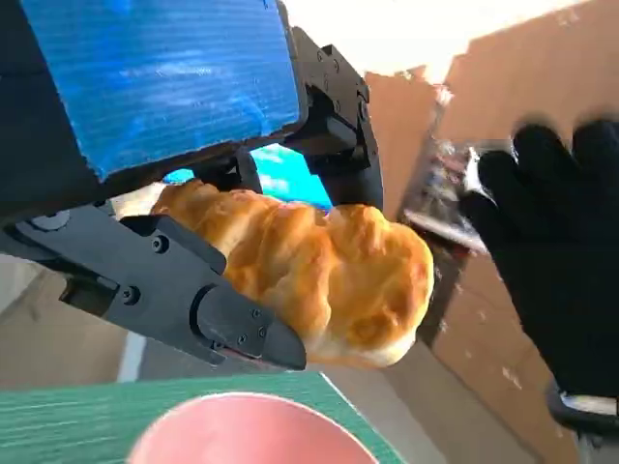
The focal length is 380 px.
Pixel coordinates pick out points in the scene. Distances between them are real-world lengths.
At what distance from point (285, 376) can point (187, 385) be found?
0.153 m

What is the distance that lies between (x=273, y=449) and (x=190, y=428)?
0.279ft

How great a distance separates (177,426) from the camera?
29.4 cm

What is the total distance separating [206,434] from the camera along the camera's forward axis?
0.321 metres

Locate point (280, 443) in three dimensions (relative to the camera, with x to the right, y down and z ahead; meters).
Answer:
(-0.026, 0.193, 0.348)

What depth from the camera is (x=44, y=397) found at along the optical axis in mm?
386

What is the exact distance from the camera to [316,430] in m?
0.345

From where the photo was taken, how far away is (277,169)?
40.98 inches

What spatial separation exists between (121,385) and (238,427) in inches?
7.29

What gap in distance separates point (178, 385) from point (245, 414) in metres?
0.169

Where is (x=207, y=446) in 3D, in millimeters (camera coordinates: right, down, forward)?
(-86, 180, 320)

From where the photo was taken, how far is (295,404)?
1.166 feet

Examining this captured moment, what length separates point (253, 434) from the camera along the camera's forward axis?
0.346 meters

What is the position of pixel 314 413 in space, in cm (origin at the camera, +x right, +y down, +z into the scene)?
(0.6, 16.6, 35.0)

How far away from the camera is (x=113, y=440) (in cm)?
36.5

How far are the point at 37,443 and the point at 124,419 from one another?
0.251ft

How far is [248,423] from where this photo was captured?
346 millimetres
